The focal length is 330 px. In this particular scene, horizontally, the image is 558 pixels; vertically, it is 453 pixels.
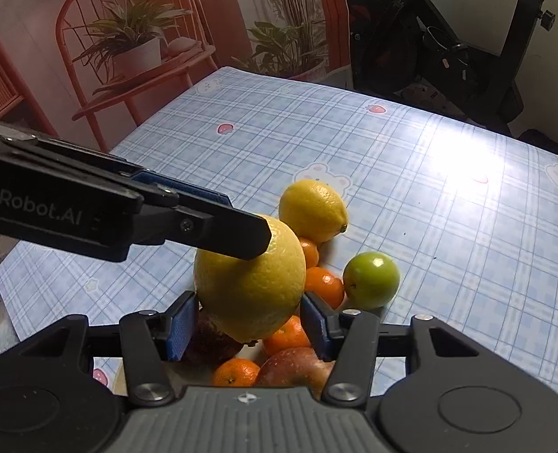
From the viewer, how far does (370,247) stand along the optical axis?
0.971ft

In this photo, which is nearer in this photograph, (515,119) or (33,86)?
(33,86)

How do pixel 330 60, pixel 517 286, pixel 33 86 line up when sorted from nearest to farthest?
pixel 517 286 < pixel 33 86 < pixel 330 60

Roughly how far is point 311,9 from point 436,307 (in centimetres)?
99.5

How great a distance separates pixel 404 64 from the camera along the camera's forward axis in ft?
3.187

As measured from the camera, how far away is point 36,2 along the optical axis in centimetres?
48.9

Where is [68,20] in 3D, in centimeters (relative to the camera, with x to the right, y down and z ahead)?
(-50.9, -51.3, 57.4)

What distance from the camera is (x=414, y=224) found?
30.2 cm

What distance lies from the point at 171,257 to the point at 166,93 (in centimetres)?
70.8

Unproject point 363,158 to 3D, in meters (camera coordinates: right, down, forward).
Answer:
(0.099, -0.078, 0.371)

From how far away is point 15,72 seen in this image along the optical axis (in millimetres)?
569

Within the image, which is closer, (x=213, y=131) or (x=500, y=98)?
(x=213, y=131)

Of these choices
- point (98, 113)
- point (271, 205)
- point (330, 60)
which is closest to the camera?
point (271, 205)

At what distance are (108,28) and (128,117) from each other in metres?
0.277

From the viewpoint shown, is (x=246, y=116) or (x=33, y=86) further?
(x=33, y=86)

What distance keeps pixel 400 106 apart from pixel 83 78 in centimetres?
77.6

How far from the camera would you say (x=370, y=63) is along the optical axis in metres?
1.079

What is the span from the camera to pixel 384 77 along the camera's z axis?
1.072 m

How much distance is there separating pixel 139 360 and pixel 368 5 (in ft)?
3.979

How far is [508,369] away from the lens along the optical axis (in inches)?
2.21

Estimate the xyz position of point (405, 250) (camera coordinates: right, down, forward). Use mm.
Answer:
(116, 22, 286)

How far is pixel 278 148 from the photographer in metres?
0.409
